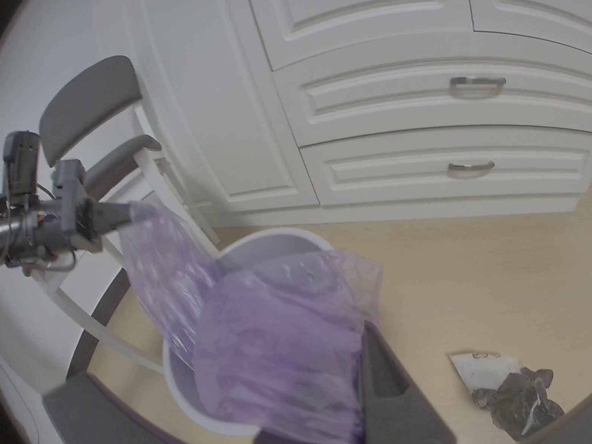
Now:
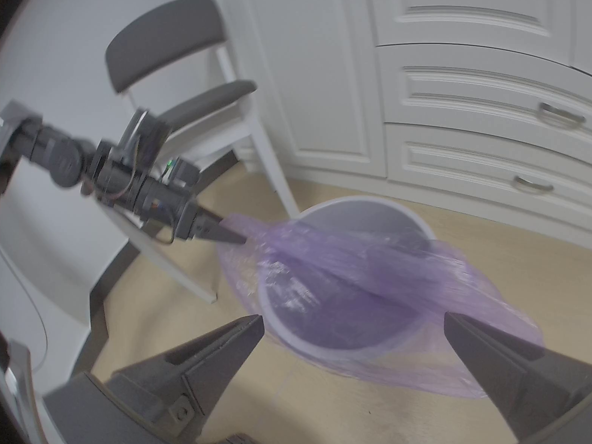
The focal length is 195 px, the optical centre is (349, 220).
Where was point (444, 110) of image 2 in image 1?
[353, 118]
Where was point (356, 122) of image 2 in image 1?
[273, 154]
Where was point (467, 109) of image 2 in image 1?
[376, 109]
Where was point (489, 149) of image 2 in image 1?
[412, 145]
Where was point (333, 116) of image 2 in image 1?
[250, 153]
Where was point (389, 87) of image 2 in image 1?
[293, 109]
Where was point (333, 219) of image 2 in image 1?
[246, 262]
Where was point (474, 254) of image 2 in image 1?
[431, 259]
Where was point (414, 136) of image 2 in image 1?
[332, 153]
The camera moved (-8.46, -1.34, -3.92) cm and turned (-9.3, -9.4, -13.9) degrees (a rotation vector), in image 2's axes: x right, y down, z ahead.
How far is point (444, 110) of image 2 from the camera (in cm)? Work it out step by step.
In image 1: (353, 118)
Lens distortion: too large to triangulate
Estimated depth ~ 36.9 cm
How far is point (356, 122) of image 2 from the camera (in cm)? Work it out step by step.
In image 1: (273, 154)
Lens distortion: too large to triangulate
Estimated depth ~ 49.9 cm
